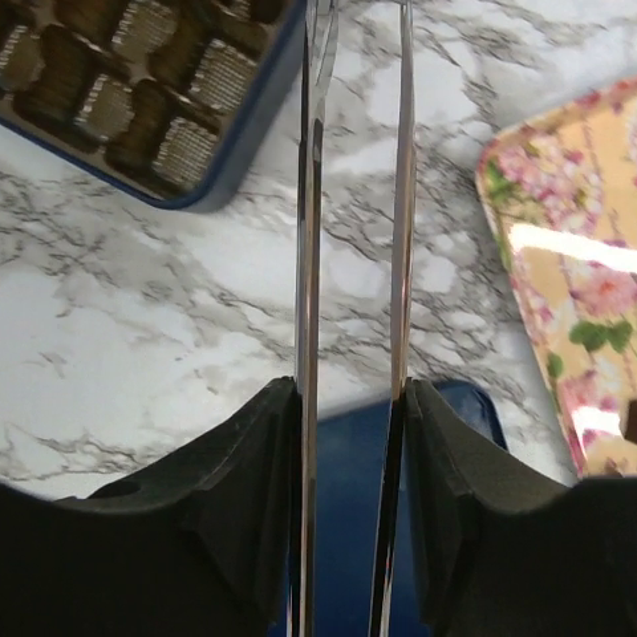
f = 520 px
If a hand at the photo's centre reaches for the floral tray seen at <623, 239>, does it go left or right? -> right
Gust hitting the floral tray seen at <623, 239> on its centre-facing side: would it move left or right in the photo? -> right
